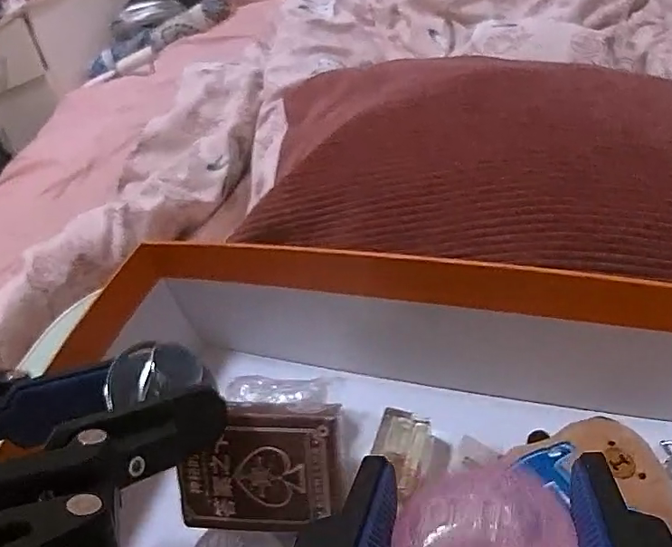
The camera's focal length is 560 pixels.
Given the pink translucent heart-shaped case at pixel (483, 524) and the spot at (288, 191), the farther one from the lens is the spot at (288, 191).
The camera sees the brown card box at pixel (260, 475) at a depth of 0.166 metres.
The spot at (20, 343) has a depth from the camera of 0.409 metres.
